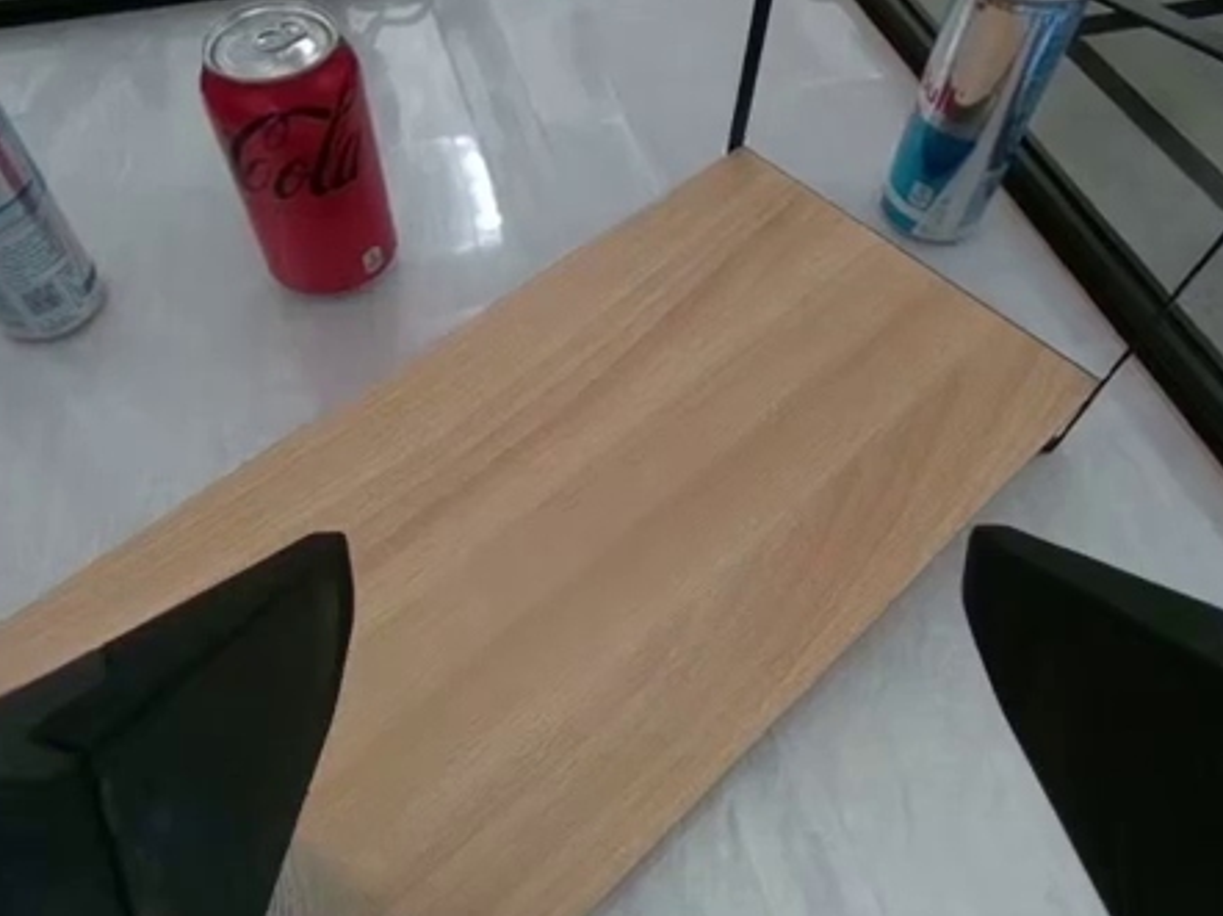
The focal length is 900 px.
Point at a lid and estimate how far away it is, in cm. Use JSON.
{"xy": [275, 37], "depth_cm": 36.0}
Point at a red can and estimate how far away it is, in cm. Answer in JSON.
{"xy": [286, 103], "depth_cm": 35.4}
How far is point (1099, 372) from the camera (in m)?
0.428
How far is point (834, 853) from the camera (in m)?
0.306
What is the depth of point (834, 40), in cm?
58.9
